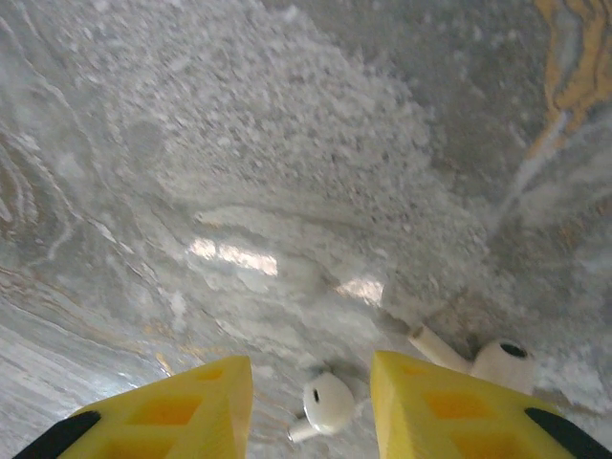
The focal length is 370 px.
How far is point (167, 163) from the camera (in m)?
0.101
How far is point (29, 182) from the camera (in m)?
0.117
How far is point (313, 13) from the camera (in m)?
0.077
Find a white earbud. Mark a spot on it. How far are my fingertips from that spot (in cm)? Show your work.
Where the fingertips would meet: at (311, 371), depth ≈ 9.3 cm
White earbud: at (328, 397), depth ≈ 11.0 cm
Ahead = object depth - fingertip depth = 11.0 - 9.3 = 1.7 cm
Right of the fingertips ≈ 0.5 cm
Down from the fingertips ≈ 1.4 cm
Straight-line distance = √(ahead² + right² + down²) = √(1.7² + 0.5² + 1.4²) = 2.3 cm
